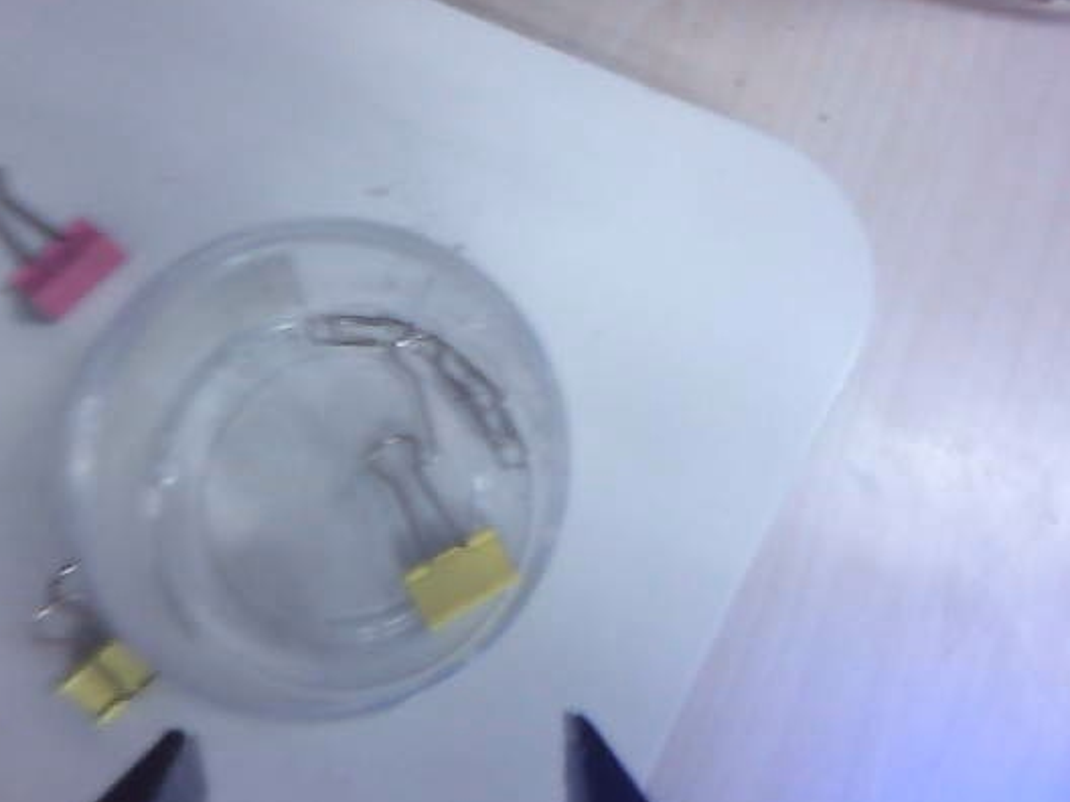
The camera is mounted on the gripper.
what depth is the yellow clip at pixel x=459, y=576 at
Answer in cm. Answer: ~23.0 centimeters.
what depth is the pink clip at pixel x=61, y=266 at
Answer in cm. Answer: ~24.1 centimeters.
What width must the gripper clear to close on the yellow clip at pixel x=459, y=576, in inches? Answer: ~0.6 inches.
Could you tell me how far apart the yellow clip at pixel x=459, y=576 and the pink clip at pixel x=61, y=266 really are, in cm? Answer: ~13.1 centimeters.
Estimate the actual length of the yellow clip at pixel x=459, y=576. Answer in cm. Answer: ~2.7 centimeters.
